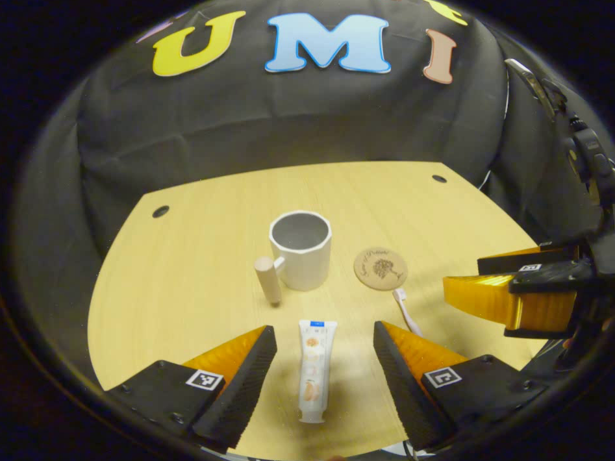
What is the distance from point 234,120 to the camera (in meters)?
0.449

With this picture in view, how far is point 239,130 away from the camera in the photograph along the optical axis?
471 mm

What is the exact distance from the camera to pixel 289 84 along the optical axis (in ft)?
1.303

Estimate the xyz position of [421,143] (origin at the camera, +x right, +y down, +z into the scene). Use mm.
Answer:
(348, -308, 520)

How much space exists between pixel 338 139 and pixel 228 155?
0.999 feet

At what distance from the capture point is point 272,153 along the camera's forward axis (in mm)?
523

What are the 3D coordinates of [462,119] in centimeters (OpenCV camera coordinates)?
(47.4, -40.2, 41.9)

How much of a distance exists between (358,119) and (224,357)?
60.0cm

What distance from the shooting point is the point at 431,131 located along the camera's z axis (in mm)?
493

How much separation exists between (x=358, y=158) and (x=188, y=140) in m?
0.492

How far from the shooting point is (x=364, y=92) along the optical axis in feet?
1.371

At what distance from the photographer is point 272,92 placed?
1.344 ft

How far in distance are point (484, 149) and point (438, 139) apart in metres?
0.199

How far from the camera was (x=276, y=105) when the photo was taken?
43.7cm

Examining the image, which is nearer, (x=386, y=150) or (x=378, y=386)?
(x=378, y=386)

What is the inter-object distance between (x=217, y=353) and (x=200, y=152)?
1.901ft

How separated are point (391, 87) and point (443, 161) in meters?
0.327

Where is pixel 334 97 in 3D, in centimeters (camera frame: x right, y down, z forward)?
(6.4, -38.8, 42.9)

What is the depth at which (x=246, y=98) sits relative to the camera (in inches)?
16.20

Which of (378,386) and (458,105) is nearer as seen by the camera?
(378,386)

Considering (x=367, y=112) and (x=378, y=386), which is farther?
(x=367, y=112)
